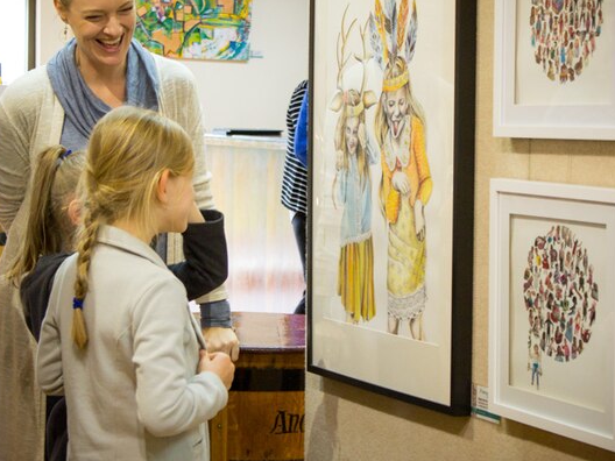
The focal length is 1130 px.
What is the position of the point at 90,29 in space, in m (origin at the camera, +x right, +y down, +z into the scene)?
(-0.43, -0.39, 2.20)

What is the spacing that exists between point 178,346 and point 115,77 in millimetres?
808

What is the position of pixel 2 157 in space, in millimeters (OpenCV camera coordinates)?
(-626, -150, 2300)

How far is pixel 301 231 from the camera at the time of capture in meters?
5.44

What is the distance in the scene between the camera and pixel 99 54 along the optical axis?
2233 millimetres

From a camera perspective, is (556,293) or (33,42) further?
(33,42)

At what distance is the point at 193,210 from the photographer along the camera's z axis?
77.7 inches

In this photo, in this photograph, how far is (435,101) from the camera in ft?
7.38

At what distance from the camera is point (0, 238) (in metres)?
4.13

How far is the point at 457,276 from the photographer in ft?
7.33

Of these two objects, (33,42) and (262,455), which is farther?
(33,42)

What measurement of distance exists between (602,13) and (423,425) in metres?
0.94

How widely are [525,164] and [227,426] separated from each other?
1.31m

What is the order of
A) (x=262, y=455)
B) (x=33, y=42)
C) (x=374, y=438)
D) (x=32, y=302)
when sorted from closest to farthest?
(x=32, y=302) < (x=374, y=438) < (x=262, y=455) < (x=33, y=42)

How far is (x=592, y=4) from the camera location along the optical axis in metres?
1.92

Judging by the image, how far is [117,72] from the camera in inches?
91.3

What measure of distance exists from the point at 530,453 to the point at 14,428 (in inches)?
41.5

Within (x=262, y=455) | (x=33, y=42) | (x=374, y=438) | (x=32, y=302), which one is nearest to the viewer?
(x=32, y=302)

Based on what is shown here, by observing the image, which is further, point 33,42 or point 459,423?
point 33,42

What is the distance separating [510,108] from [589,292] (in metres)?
0.37

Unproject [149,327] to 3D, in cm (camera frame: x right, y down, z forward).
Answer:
(-24, 15, 169)

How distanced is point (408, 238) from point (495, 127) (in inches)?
13.2

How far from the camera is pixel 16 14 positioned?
8.50 metres
